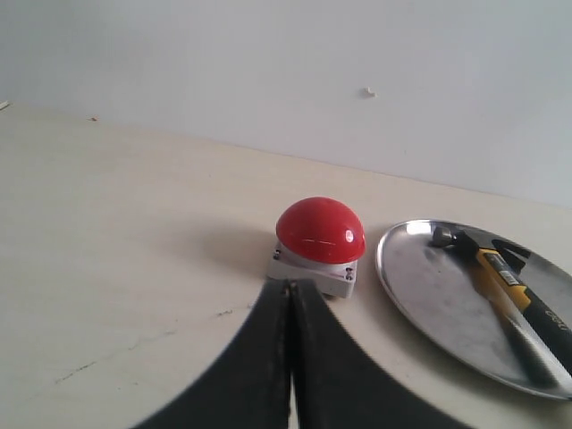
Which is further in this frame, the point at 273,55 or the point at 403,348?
the point at 273,55

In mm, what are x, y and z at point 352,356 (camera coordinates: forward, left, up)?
(79, -12, -29)

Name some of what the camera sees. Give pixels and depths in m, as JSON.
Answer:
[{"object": "red button", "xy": [321, 230], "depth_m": 0.363}, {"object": "plate", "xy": [430, 294], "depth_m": 0.445}]

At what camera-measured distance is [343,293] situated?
38.1 centimetres

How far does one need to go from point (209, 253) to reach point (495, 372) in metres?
0.27

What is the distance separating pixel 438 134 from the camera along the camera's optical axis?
66.3cm

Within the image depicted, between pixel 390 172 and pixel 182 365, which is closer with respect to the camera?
pixel 182 365

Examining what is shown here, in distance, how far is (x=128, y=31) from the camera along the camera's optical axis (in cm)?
58.0

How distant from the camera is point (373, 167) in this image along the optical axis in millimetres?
697

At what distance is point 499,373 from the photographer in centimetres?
36.8

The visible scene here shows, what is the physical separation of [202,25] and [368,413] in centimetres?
58.4

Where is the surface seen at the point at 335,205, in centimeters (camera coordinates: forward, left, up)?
(38.4, -4.5, -0.9)

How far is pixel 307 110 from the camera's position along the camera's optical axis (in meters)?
0.64

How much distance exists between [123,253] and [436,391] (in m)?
0.29

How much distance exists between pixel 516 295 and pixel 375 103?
1.087ft

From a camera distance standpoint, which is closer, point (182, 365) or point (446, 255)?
point (182, 365)

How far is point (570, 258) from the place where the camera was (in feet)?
1.93

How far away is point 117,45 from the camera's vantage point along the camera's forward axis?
0.59m
